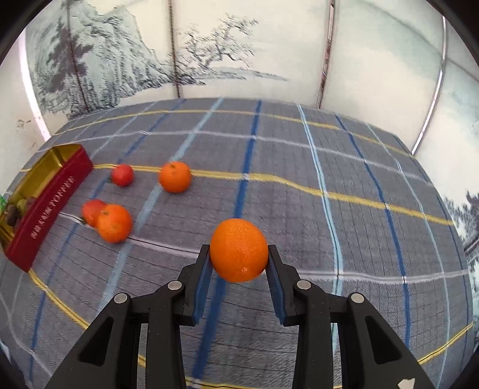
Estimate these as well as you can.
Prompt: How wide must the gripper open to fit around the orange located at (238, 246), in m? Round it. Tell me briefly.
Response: The orange located at (238, 246) is approximately 0.03 m in width.

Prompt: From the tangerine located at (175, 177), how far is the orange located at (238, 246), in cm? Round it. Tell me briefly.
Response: From the tangerine located at (175, 177) to the orange located at (238, 246) it is 13 cm.

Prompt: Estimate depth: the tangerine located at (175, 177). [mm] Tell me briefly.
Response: In this image, the depth of the tangerine located at (175, 177) is roughly 196 mm.

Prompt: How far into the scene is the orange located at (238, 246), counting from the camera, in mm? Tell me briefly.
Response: The distance from the camera to the orange located at (238, 246) is 98 mm.

